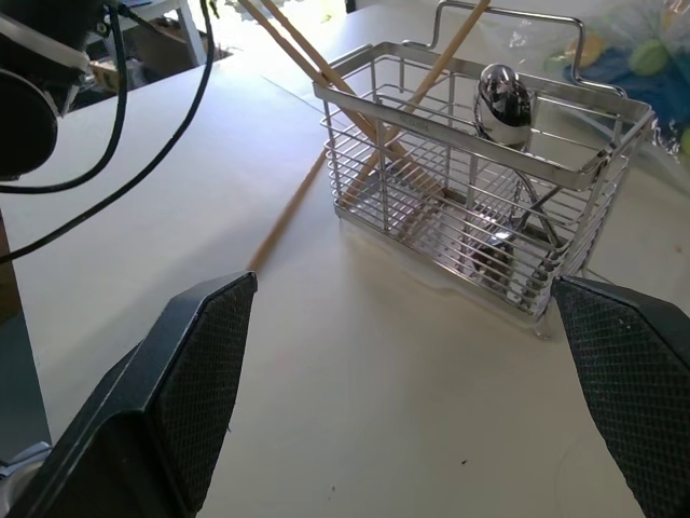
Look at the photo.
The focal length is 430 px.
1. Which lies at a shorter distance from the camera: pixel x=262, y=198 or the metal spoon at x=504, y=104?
The metal spoon at x=504, y=104.
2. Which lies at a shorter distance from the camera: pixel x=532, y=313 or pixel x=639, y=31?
Pixel x=532, y=313.
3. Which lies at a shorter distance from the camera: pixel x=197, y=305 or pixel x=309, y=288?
Pixel x=197, y=305.
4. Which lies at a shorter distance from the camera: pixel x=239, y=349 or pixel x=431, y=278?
Pixel x=239, y=349.
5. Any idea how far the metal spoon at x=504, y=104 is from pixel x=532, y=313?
15.1 cm.
